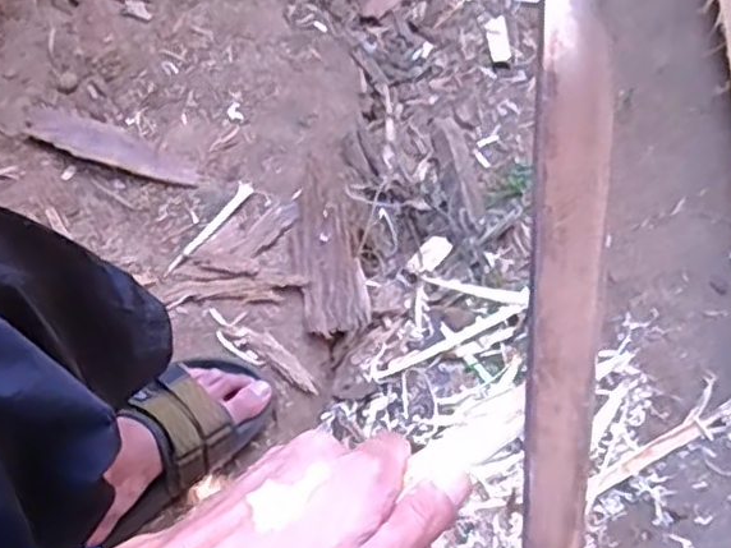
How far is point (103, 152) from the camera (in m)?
0.881
